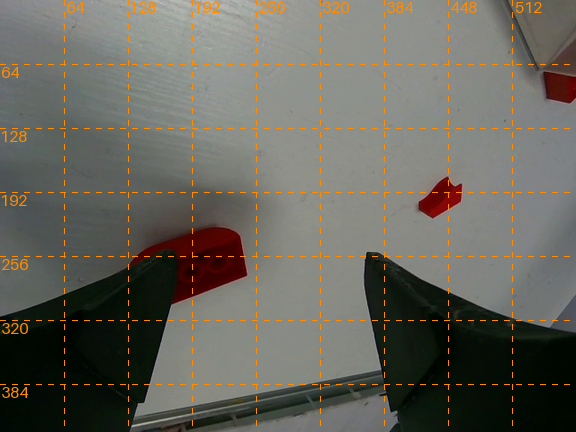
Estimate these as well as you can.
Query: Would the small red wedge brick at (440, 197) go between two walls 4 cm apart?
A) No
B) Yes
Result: B) Yes
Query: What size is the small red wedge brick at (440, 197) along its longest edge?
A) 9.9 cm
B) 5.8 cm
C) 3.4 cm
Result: C) 3.4 cm
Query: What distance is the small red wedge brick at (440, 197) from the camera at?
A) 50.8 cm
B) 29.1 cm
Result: B) 29.1 cm
